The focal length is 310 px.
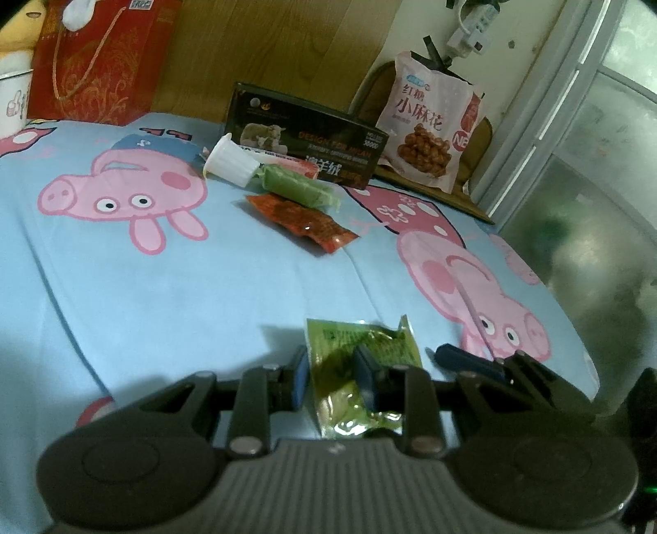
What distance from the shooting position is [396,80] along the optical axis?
45.6 cm

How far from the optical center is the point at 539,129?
1.854 ft

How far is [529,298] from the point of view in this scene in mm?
385

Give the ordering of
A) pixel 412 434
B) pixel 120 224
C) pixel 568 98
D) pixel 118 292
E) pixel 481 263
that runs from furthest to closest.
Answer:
pixel 568 98, pixel 481 263, pixel 120 224, pixel 118 292, pixel 412 434

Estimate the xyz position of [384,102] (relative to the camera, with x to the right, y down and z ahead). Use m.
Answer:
(0.092, -0.338, 0.502)

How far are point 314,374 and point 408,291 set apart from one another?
139 mm

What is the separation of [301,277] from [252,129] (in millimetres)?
195

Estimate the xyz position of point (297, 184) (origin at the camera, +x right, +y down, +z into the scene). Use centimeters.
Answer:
(-3.5, -8.6, 26.3)

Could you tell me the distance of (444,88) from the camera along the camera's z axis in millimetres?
468

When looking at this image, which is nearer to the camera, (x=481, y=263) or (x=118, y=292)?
(x=118, y=292)

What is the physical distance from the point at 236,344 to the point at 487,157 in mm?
772

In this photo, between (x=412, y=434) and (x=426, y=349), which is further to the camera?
(x=426, y=349)

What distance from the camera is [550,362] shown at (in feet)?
0.94

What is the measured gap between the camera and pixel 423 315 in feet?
0.79

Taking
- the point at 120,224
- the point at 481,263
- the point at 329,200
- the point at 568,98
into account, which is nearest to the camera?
the point at 120,224

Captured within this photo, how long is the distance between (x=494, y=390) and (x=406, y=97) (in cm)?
52.7

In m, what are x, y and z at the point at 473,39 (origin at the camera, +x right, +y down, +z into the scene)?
(0.261, -0.461, 0.400)

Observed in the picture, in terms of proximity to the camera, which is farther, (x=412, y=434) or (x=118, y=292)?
(x=118, y=292)

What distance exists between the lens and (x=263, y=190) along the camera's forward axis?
0.28 m

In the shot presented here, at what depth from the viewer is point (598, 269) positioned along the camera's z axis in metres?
0.45

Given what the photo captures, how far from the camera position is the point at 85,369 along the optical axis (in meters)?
0.10

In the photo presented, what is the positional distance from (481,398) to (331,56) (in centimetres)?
54.4

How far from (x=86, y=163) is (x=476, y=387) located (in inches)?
13.23
